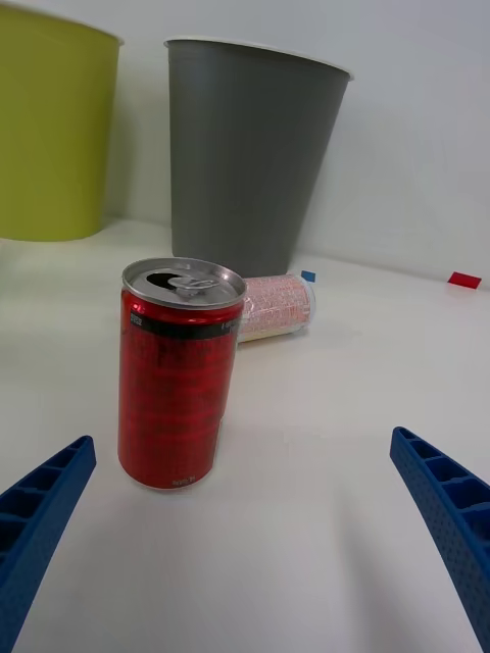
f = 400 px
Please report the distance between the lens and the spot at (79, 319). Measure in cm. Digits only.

33

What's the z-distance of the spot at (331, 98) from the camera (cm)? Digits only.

40

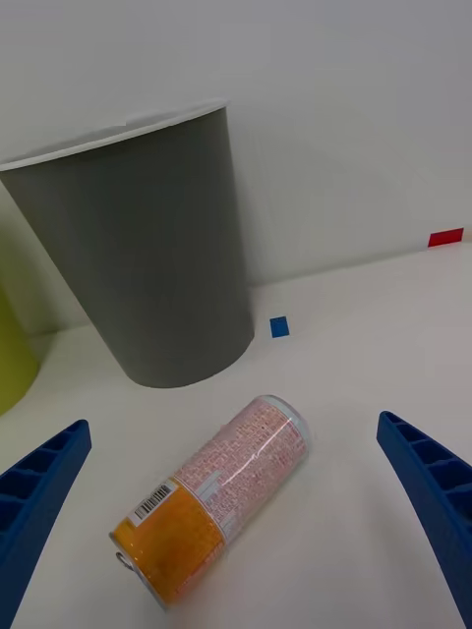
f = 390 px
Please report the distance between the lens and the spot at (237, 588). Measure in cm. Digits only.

22

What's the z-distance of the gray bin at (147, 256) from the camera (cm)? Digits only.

30

